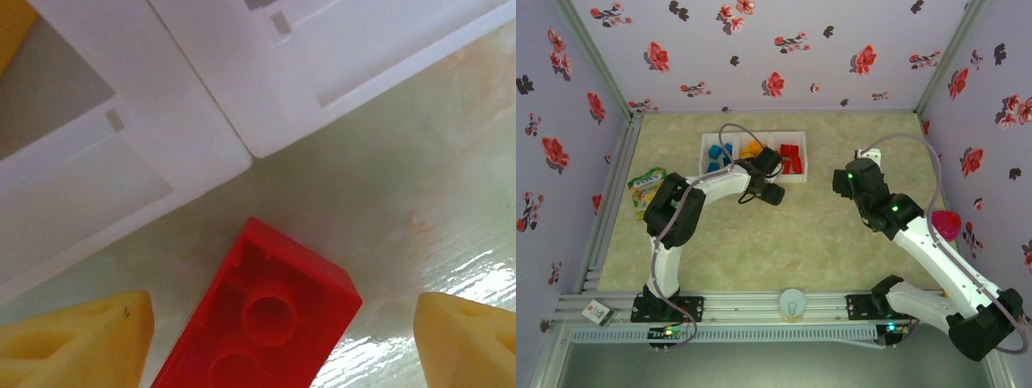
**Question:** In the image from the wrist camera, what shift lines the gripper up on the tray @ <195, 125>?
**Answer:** left by 1.4 cm and up by 4.9 cm

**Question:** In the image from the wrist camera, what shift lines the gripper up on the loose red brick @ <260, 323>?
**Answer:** left by 0.5 cm and down by 0.1 cm

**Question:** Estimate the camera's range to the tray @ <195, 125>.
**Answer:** approx. 6.0 cm

